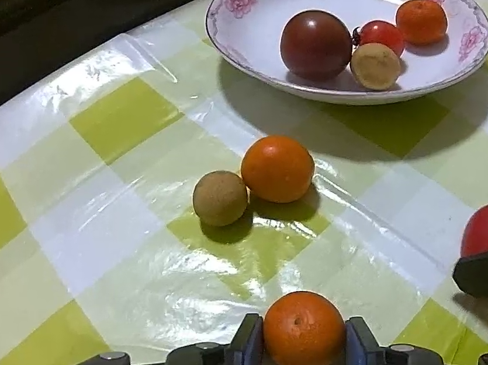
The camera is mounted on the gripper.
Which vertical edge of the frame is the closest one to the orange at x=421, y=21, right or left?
right

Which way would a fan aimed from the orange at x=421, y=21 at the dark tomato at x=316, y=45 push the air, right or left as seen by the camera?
left

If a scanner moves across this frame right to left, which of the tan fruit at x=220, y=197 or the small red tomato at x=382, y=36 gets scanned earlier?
the small red tomato

